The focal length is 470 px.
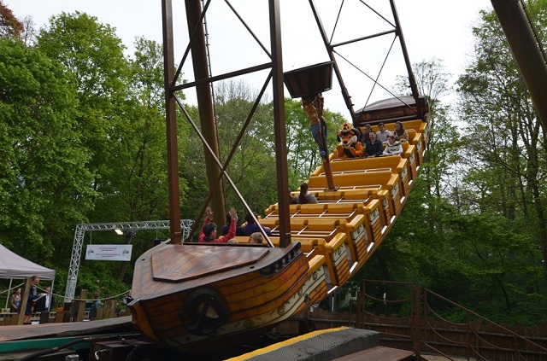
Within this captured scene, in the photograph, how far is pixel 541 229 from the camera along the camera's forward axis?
1496 centimetres

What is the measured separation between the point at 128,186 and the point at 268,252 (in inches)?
884

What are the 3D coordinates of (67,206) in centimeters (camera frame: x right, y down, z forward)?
(-853, 106, 1961)

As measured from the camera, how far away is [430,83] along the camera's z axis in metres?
23.5

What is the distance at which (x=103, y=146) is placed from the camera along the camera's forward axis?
2270 cm

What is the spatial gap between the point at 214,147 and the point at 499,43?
14637mm

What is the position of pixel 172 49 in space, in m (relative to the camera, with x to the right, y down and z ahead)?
(-1.11, -1.44, 5.20)

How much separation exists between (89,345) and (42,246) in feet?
58.9

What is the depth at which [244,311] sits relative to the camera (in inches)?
140

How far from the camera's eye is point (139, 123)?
2445 cm

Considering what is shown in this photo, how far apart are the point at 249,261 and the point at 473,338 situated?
1064 cm

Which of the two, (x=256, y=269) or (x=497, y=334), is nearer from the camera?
(x=256, y=269)

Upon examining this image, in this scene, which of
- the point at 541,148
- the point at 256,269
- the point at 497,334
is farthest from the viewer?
the point at 541,148

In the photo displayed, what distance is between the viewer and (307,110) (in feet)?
21.0

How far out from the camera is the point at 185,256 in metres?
4.09

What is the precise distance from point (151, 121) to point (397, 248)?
1426cm

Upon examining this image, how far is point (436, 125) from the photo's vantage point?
23.2 metres

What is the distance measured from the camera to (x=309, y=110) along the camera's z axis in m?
6.39

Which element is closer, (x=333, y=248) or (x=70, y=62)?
(x=333, y=248)

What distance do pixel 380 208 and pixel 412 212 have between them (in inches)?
464

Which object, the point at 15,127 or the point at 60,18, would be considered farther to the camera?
the point at 60,18

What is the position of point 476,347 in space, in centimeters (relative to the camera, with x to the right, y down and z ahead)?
(497, 410, 1162)

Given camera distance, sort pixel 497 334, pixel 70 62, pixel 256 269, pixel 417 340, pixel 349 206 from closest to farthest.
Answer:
pixel 256 269 → pixel 417 340 → pixel 349 206 → pixel 497 334 → pixel 70 62
